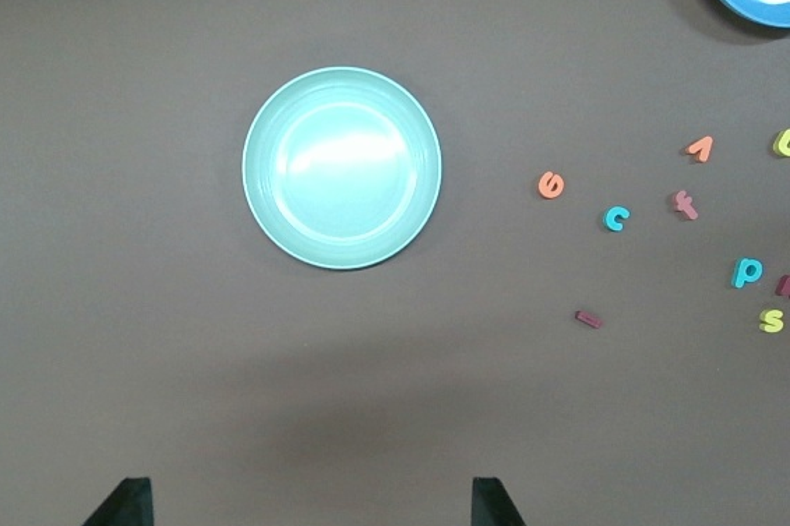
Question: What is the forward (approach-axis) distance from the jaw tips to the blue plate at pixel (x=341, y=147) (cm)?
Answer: about 40.2 cm

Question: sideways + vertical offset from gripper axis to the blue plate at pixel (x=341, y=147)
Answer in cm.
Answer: right: 0.3 cm, then up: 16.8 cm

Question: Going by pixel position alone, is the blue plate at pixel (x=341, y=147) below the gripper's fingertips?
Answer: no

